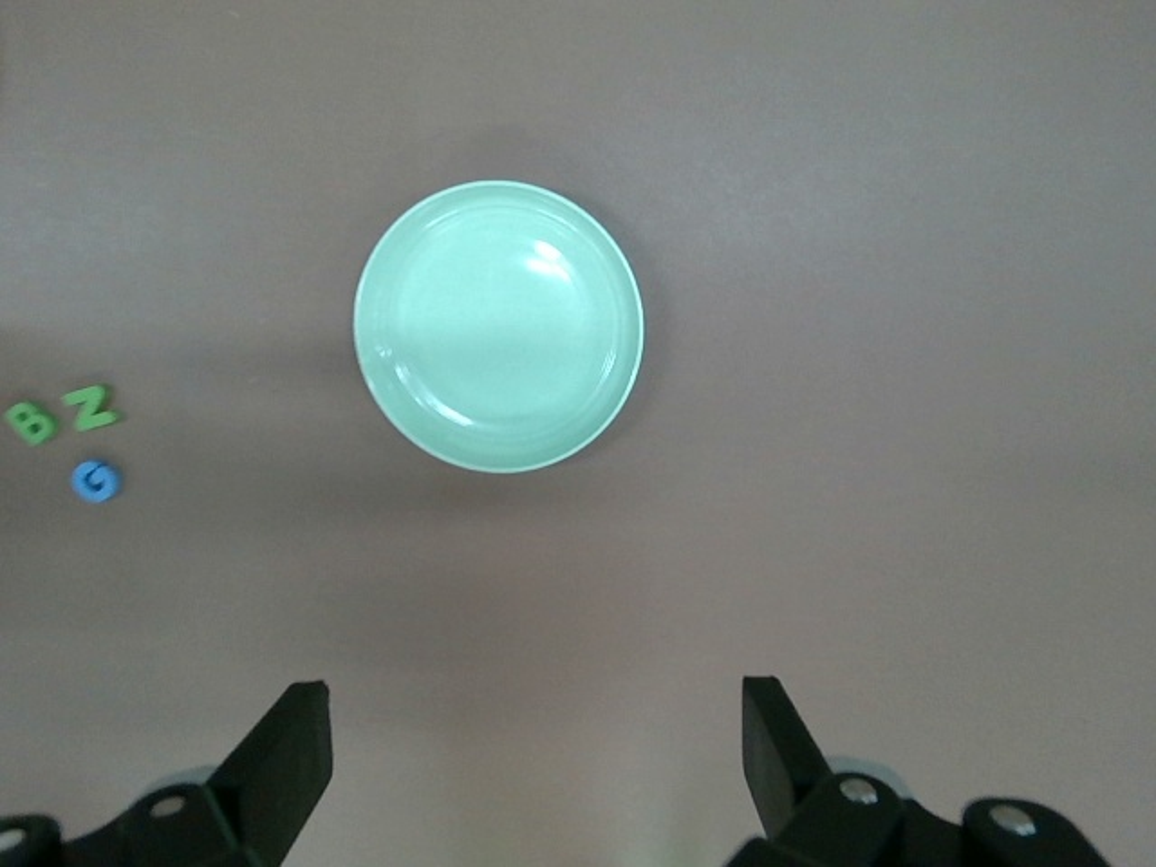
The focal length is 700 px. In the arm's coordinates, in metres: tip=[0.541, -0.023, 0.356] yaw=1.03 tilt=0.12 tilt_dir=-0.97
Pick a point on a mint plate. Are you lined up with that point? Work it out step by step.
Mint plate: at (501, 326)
Going straight down, the gripper lands at: (586, 411)
Offset right in the picture ≈ -0.061 m
Offset up in the picture ≈ 0.060 m
Picture right, in the arm's axes = (cos(yaw), sin(yaw)) = (cos(1.03), sin(1.03)) = (0.515, 0.857)
Picture up, in the arm's axes = (-sin(yaw), cos(yaw)) = (-0.857, 0.515)
Move = offset right × picture right + offset up × picture up = -0.061 × (0.515, 0.857) + 0.060 × (-0.857, 0.515) = (-0.083, -0.021) m
New position = tip + move = (0.541, -0.023) + (-0.083, -0.021) = (0.458, -0.044) m
Length of the move = √((-0.083)² + (-0.021)²) = 0.086 m
Lined up (within 0.02 m)? 0.086 ≥ 0.02, so no
